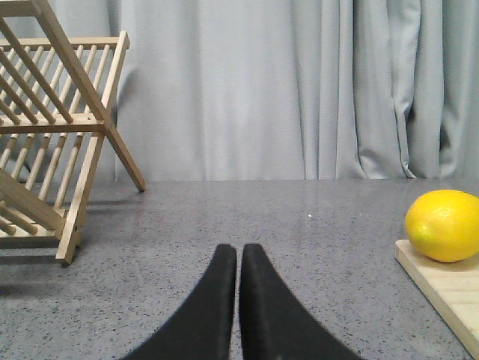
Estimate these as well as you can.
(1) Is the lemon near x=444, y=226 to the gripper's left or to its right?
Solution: To line up with the lemon near x=444, y=226, the gripper must shift right.
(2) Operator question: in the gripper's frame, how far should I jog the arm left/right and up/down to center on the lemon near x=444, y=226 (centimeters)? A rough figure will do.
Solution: The alignment correction needed for the lemon near x=444, y=226 in the gripper's own frame is 18 cm right and 9 cm down.
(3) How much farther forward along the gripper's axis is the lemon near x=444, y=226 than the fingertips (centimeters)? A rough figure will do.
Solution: The axial distance from the jaws to the lemon near x=444, y=226 is 18 cm.
